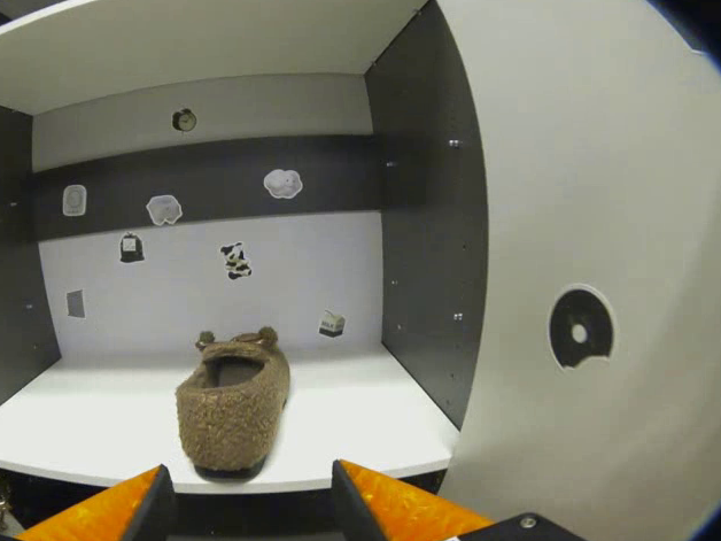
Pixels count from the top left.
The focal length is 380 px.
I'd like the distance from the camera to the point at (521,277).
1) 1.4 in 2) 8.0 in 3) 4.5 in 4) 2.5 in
2)
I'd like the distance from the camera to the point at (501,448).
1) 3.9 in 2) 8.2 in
2)
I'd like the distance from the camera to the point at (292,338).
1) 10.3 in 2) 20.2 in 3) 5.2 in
2)
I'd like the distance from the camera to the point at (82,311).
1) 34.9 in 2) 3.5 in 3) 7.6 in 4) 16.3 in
4)
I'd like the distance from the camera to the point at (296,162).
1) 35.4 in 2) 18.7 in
2)
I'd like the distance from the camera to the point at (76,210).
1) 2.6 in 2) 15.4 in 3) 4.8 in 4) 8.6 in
2)
